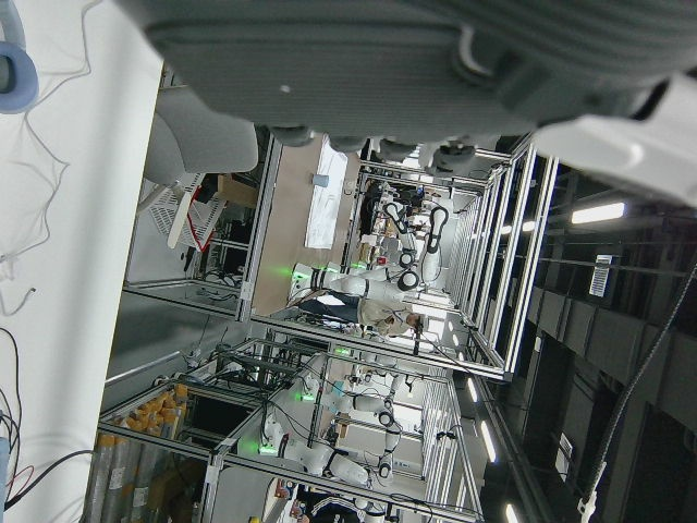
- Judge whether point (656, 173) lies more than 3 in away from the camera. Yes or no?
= yes
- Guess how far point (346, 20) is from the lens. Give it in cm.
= 9
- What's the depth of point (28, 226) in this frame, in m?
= 0.91
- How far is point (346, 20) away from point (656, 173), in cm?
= 8
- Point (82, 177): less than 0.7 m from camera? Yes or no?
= no
